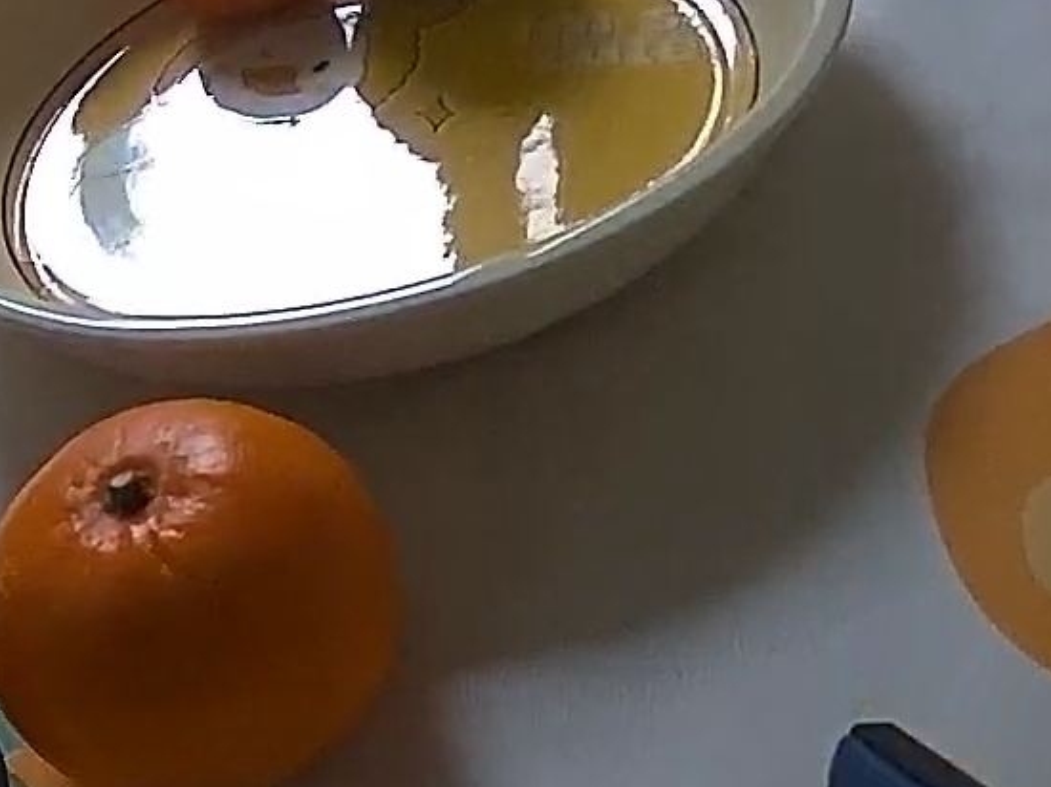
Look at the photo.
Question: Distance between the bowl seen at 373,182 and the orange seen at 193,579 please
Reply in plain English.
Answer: Going straight from the bowl seen at 373,182 to the orange seen at 193,579 covers 0.125 m.

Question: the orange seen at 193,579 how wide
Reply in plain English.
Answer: The width across the orange seen at 193,579 works out to 0.057 m.

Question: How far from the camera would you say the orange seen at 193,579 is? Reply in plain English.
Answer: The orange seen at 193,579 appears at a camera distance of 0.173 m.

